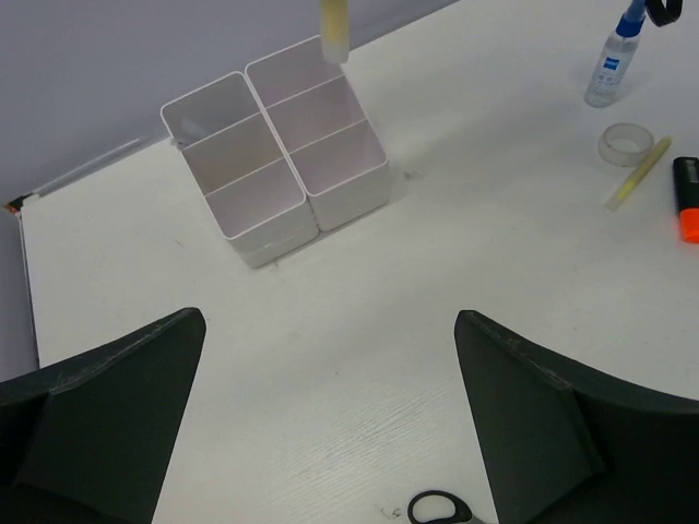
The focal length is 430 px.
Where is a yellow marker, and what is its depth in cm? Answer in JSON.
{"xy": [647, 164], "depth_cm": 46.6}
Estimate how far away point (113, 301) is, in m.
0.503
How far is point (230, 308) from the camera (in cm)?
47.4
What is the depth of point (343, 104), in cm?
48.3
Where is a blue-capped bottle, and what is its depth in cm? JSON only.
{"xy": [623, 43], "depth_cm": 45.1}
